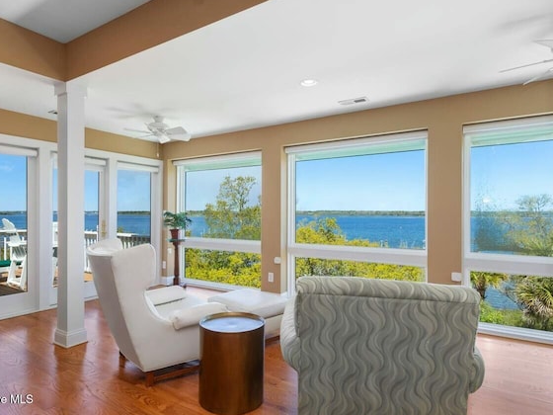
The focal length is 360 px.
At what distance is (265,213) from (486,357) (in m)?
3.01

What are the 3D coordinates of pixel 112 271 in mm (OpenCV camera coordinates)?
(-1078, 418, 2306)

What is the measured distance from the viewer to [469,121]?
3.78 meters

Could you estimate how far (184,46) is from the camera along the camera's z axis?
8.43 ft

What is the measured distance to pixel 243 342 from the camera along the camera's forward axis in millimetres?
2215

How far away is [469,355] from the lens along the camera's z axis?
179 centimetres

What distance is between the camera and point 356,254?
4570 millimetres

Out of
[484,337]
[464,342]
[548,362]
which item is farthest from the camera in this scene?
[484,337]

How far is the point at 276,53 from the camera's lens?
274cm

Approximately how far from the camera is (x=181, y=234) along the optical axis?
5.73 metres

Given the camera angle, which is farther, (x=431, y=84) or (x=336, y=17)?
(x=431, y=84)

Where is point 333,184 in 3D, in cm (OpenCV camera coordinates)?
(77, -32, 494)

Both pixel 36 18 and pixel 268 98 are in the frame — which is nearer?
pixel 36 18

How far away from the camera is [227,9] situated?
2190 mm

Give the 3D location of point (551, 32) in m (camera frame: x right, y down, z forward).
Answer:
(1.86, -1.19, 2.52)

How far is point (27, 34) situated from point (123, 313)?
2422 millimetres

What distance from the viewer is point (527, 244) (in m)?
3.75

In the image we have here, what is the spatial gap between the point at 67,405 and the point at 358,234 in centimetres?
354

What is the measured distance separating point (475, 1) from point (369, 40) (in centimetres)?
65

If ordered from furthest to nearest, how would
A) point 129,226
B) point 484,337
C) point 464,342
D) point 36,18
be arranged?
point 129,226 > point 484,337 > point 36,18 > point 464,342

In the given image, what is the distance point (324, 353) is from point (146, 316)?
4.21 feet

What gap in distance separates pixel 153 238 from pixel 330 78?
4.21m

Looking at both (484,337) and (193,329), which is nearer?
(193,329)
